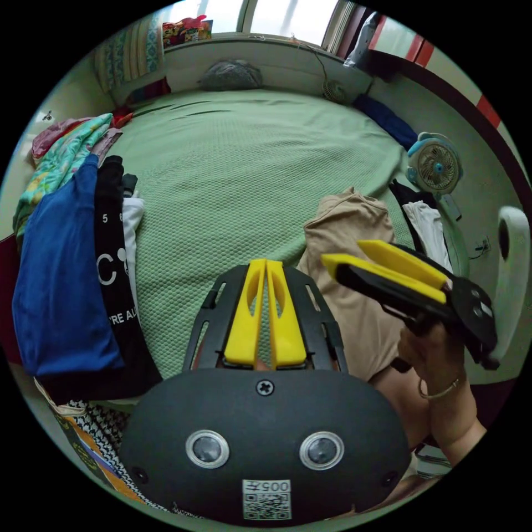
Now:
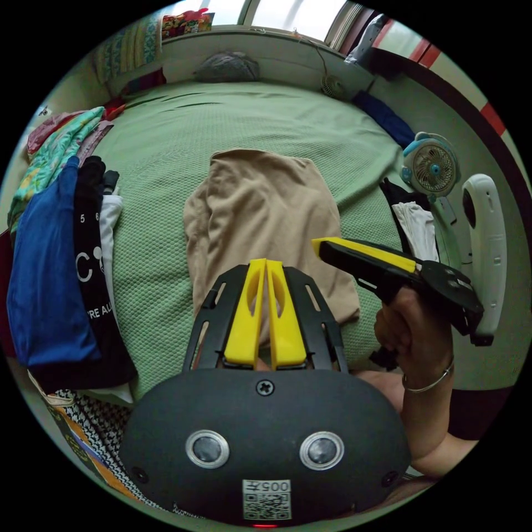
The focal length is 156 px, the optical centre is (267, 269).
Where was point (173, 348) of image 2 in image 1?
hidden
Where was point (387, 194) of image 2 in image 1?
[396, 195]
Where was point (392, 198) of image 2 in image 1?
[401, 198]
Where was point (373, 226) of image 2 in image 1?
[387, 226]
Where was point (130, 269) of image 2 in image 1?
[156, 272]
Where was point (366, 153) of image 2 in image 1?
[373, 156]
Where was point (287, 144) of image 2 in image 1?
[302, 150]
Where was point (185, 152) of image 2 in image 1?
[205, 157]
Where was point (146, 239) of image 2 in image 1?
[173, 241]
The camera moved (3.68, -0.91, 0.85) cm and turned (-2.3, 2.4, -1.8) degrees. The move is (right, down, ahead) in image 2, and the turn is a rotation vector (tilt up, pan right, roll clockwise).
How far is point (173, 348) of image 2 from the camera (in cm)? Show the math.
Match in image 1: hidden, so can't triangulate
Depth ≈ 19.3 cm
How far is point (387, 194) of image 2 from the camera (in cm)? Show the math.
Match in image 1: (396, 195)
Lens distortion: too large to triangulate
Depth ≈ 34.0 cm
